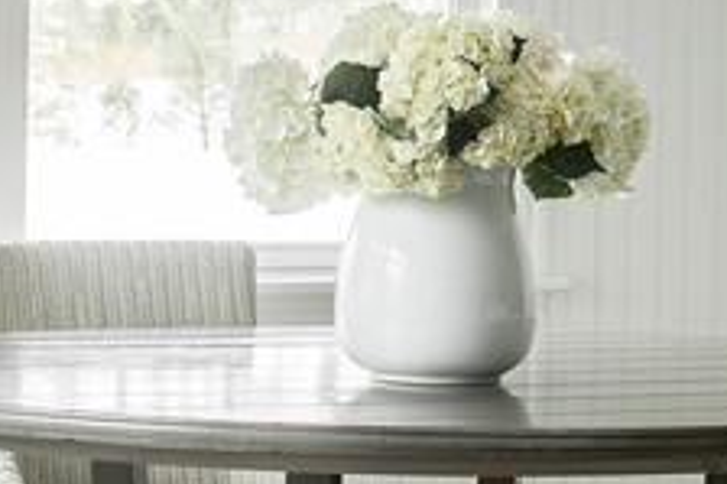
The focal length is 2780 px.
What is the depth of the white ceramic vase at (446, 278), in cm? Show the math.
Endpoints: (474, 175), (473, 383)
True size ≈ 24.0 cm
Apparent size = √((474 - 473)² + (383 - 175)²) = 208 px
Distance from the camera = focal length · true size / apparent size = 2780 · 24.0 / 208 = 320.8 cm
